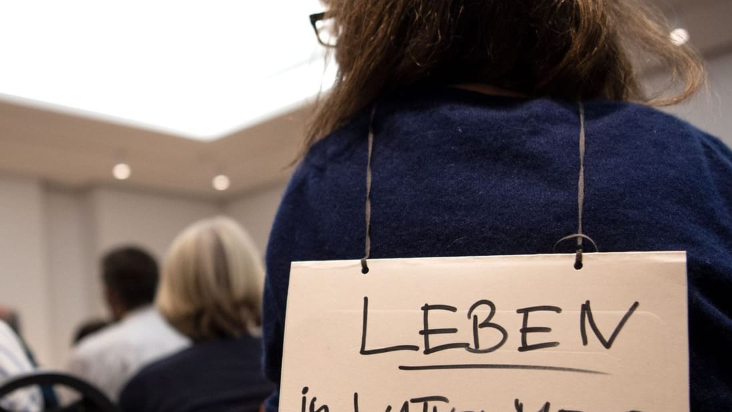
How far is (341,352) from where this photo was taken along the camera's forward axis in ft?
1.37

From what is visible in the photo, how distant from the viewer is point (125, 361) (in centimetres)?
199

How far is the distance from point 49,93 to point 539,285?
3430 millimetres

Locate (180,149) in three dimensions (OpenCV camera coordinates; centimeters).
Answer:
(-122, -37, 414)

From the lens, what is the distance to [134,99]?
12.1ft

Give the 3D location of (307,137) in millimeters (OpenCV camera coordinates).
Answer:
(-55, -61, 591)

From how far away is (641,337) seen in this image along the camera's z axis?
377mm

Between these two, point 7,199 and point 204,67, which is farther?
point 7,199

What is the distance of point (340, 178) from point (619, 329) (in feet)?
0.73

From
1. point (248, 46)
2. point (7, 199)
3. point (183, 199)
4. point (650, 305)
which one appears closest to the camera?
point (650, 305)

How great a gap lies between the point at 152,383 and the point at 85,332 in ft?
8.14

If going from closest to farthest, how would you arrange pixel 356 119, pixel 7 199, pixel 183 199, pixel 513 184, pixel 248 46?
pixel 513 184
pixel 356 119
pixel 248 46
pixel 7 199
pixel 183 199

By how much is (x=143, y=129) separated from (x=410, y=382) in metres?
3.51

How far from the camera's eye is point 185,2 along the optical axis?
128 inches

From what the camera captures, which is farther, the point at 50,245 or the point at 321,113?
the point at 50,245

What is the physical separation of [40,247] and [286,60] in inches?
96.0

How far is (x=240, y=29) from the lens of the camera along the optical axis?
3439 millimetres

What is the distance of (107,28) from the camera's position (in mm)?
3249

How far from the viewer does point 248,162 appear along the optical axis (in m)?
4.66

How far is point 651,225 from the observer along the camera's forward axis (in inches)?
16.7

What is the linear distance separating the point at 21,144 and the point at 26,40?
0.87 metres

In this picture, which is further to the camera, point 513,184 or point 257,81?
point 257,81

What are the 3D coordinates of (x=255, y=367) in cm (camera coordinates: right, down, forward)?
(-24, 34, 133)
